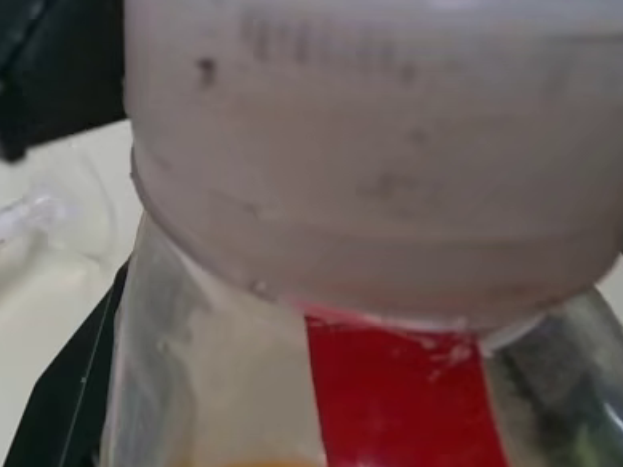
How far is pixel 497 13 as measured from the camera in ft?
0.149

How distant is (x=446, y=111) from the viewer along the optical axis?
0.165 ft

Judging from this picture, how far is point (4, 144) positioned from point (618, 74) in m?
0.048

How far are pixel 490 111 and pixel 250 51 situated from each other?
0.064ft

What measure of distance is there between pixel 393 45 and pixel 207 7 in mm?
15

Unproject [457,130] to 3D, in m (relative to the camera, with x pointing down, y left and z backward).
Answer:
(-0.008, -0.012, -0.051)

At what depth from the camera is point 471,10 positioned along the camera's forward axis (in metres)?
0.046

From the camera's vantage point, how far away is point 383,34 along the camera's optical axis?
0.047 m

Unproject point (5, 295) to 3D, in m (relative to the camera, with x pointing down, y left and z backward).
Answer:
(0.027, 0.132, -0.262)

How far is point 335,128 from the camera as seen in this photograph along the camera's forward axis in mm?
53

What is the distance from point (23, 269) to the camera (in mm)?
273

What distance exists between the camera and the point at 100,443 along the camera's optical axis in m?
0.060

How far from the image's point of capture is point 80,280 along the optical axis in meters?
0.276

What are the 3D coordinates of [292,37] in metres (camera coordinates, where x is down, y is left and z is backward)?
(-0.015, 0.002, -0.048)

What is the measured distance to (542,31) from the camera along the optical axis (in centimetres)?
4.5
